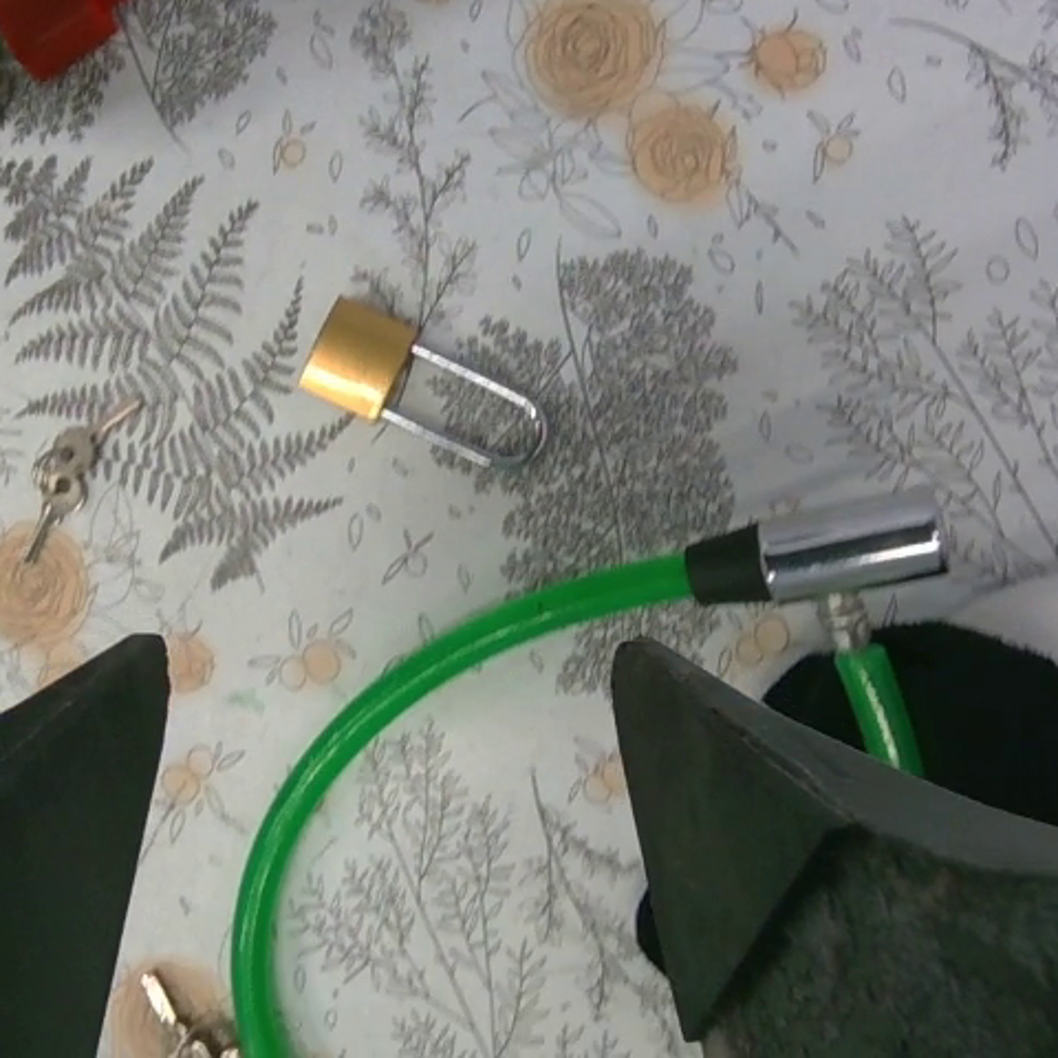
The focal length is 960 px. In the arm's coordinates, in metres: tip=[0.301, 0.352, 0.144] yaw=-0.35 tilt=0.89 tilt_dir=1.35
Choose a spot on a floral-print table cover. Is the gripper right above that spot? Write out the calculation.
Floral-print table cover: pixel (862, 247)
Where the gripper would land: (465, 604)
Error right in the image ≈ 0.113 m
Error up in the image ≈ 0.102 m
Image right, in the arm's axes = (cos(yaw), sin(yaw)) = (cos(-0.35), sin(-0.35)) = (0.939, -0.343)
Image up, in the arm's axes = (-sin(yaw), cos(yaw)) = (0.343, 0.939)
Move = error right · image right + error up · image up = 0.113 · (0.939, -0.343) + 0.102 · (0.343, 0.939) = (0.141, 0.057) m
Goal = tip + move = (0.301, 0.352) + (0.141, 0.057) = (0.442, 0.409) m
Distance to move = √(0.141² + 0.057²) = 0.152 m
Lined up (within 0.02 m)? 0.152 ≥ 0.02, so no
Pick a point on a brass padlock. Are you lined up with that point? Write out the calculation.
Brass padlock: pixel (369, 347)
Where the gripper would land: (465, 604)
Error right in the image ≈ -0.026 m
Error up in the image ≈ 0.075 m
Image right, in the arm's axes = (cos(yaw), sin(yaw)) = (cos(-0.35), sin(-0.35)) = (0.939, -0.343)
Image up, in the arm's axes = (-sin(yaw), cos(yaw)) = (0.343, 0.939)
Move = error right · image right + error up · image up = -0.026 · (0.939, -0.343) + 0.075 · (0.343, 0.939) = (0.001, 0.079) m
Goal = tip + move = (0.301, 0.352) + (0.001, 0.079) = (0.302, 0.431) m
Distance to move = √(0.001² + 0.079²) = 0.079 m
Lined up (within 0.02 m)? 0.079 ≥ 0.02, so no
